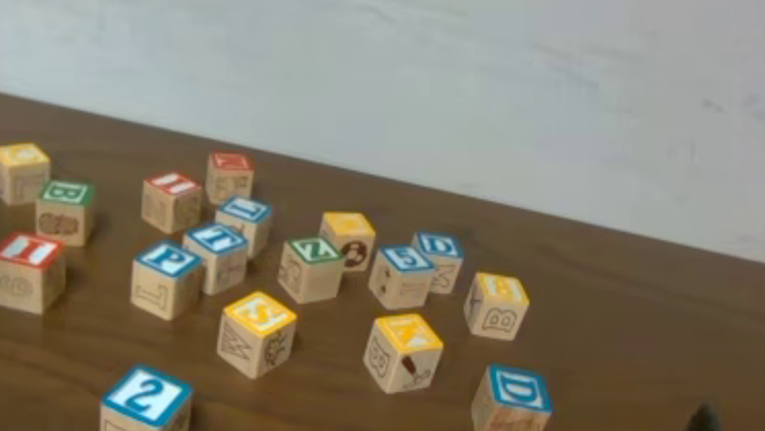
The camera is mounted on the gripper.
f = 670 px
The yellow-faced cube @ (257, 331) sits 34 centimeters from the camera.
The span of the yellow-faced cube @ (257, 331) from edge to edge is 4 centimeters.
